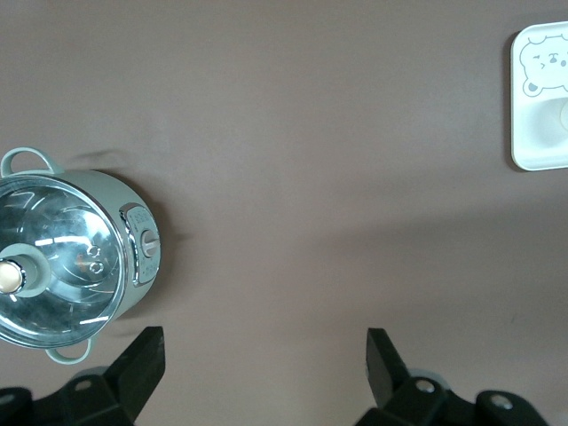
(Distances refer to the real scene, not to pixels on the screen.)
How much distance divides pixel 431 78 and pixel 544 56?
0.574ft

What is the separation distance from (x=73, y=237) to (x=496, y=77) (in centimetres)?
71.1

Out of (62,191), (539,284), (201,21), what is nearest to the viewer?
(62,191)

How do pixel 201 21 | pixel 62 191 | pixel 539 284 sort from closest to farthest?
pixel 62 191 → pixel 201 21 → pixel 539 284

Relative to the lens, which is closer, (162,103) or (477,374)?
(162,103)

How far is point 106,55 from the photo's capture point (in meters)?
0.548

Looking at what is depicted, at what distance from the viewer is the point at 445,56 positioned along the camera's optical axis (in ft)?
1.771

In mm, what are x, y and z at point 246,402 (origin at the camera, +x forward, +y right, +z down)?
(628, -74, 341)

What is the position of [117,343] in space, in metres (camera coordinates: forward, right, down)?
(0.618, -0.306, 0.230)

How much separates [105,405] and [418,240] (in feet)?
1.829

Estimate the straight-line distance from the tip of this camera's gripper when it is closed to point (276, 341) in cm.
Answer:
47.3

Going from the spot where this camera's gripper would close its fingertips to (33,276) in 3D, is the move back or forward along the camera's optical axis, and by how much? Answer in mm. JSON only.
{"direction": "forward", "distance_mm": 256}

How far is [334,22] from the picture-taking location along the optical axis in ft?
1.757

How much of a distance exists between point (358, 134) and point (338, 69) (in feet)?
0.351

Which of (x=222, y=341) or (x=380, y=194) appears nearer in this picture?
(x=380, y=194)

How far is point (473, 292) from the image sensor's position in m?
0.591

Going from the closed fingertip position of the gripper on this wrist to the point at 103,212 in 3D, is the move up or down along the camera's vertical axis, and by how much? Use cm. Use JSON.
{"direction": "up", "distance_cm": 6.8}

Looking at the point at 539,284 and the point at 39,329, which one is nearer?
the point at 39,329

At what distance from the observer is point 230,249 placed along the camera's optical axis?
589 mm

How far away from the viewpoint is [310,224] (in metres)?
0.581

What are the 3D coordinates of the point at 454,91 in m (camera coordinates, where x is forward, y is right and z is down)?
(0.547, 0.269, -0.200)

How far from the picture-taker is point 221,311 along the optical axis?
0.605 metres

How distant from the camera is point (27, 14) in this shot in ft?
1.775

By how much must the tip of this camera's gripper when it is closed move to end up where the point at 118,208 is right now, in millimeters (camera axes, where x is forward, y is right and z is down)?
(311, -223, -74)

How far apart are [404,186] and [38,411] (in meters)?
0.549

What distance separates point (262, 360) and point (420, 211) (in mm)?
380

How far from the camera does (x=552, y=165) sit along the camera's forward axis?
55.3 centimetres
